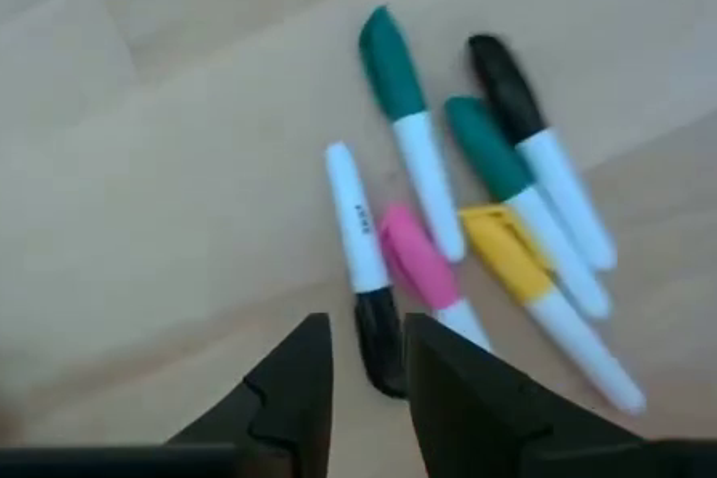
Input: Jaw opening for the teal cap at pixel (382, 44)?
Output: 1.6 cm
Input: What length does the teal cap at pixel (382, 44) have?
Output: 4.0 cm
